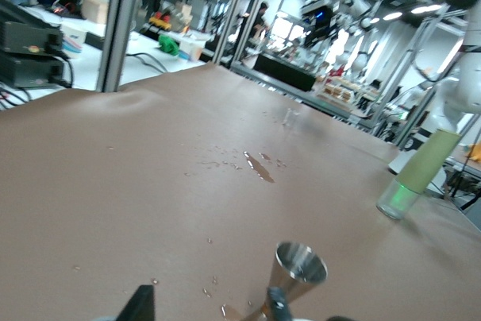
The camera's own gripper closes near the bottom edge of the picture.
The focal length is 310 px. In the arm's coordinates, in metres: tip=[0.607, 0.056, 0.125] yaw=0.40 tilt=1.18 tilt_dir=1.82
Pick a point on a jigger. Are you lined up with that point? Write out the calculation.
Jigger: pixel (298, 266)
Going straight down, the gripper lands: below the picture
Offset right in the picture ~ 0.083 m
Offset up in the picture ~ 0.089 m
Picture right, in the arm's axes = (cos(yaw), sin(yaw)) = (cos(0.40), sin(0.40)) = (0.921, 0.389)
Picture up, in the arm's axes = (-sin(yaw), cos(yaw)) = (-0.389, 0.921)
Move = offset right * picture right + offset up * picture up = 0.083 * (0.921, 0.389) + 0.089 * (-0.389, 0.921) = (0.042, 0.114) m
New position = tip + move = (0.607, 0.056) + (0.042, 0.114) = (0.649, 0.170) m
Length of the move = sqrt(0.042**2 + 0.114**2) = 0.121 m
Lined up (within 0.02 m)? 0.121 >= 0.02, so no
